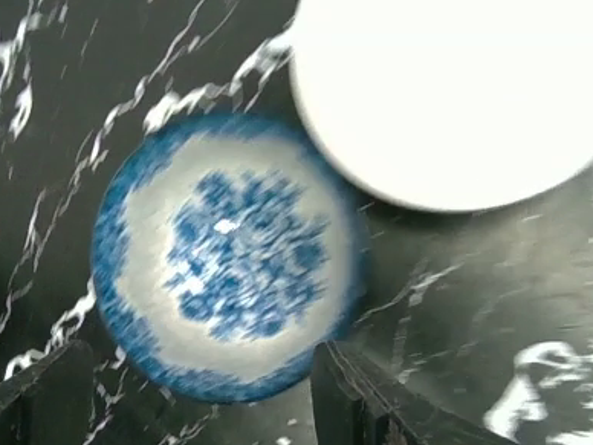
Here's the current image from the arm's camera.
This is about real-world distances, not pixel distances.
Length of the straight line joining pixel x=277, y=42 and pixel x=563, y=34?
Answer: 5.3 in
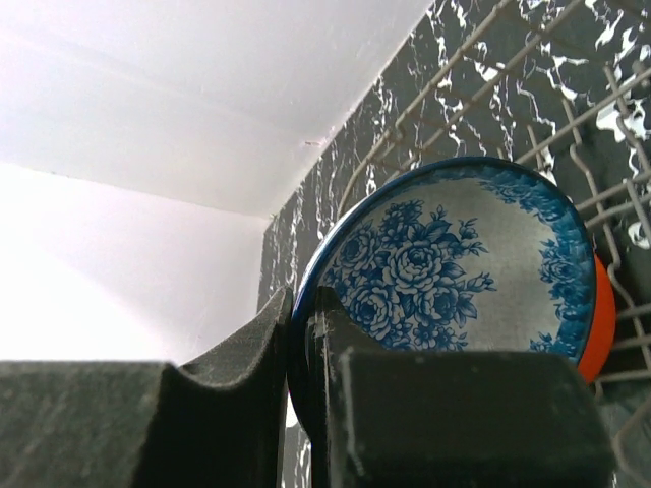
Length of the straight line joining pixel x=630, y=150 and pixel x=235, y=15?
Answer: 19.2 in
